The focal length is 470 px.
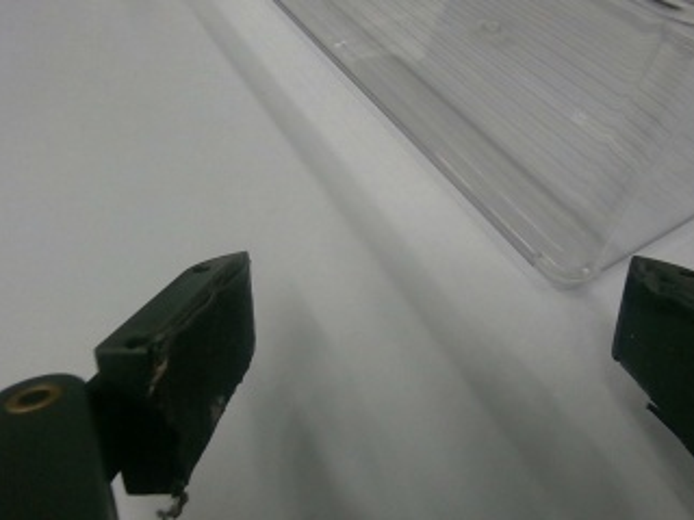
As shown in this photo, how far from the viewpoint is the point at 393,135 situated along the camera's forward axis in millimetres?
178

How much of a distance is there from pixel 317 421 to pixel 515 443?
4.8cm

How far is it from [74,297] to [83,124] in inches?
3.29

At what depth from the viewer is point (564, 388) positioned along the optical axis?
11.8cm

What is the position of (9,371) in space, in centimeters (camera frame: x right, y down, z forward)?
(-8.6, 2.9, 12.7)

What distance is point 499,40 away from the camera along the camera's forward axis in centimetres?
21.6

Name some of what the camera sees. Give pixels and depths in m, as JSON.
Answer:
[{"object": "tray", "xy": [569, 265], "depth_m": 0.141}]

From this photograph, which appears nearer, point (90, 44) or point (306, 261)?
point (306, 261)

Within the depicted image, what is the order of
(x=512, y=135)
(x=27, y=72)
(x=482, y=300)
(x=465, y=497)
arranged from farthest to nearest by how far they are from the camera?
1. (x=27, y=72)
2. (x=512, y=135)
3. (x=482, y=300)
4. (x=465, y=497)

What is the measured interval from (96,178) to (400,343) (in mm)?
120

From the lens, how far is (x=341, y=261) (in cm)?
14.4

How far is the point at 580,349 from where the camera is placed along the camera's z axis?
0.407 ft

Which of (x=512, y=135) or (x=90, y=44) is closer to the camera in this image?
(x=512, y=135)

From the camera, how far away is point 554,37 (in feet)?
0.709

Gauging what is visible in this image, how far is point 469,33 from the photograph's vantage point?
221mm

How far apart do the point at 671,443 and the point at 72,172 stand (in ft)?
0.657

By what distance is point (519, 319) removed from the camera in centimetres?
13.0

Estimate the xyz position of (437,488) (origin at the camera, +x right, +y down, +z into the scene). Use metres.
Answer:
(0.021, 0.052, 0.106)
